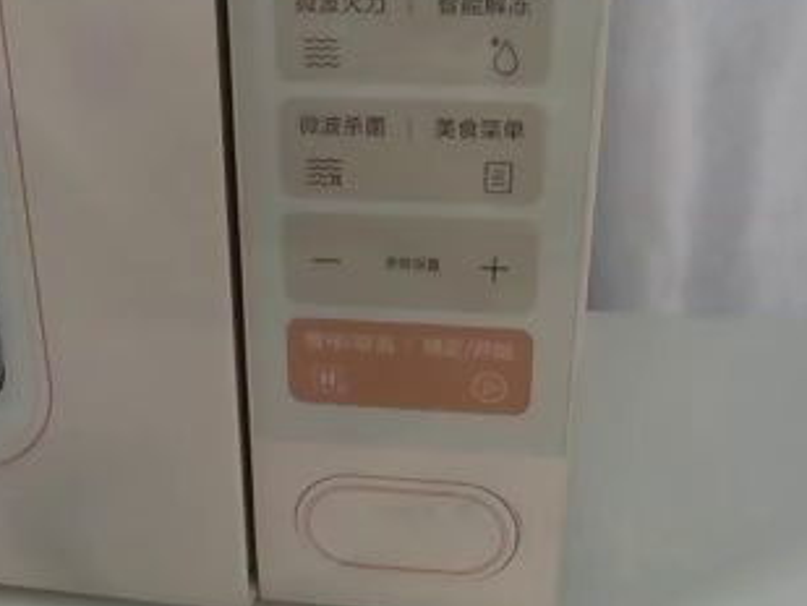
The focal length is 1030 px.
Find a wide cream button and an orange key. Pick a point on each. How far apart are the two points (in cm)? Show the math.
Wide cream button: pixel (408, 528), depth: about 26.6 cm
Orange key: pixel (408, 366), depth: about 24.7 cm
Offset in the image plane: about 4.3 cm
Depth offset = 26.6 - 24.7 = 1.9 cm
Straight-line distance = sqrt(offset in the image plane^2 + depth offset^2) = sqrt(4.3^2 + 1.9^2) = 4.7 cm
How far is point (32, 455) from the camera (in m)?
0.276
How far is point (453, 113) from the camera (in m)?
0.222
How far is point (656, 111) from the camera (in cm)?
52.6
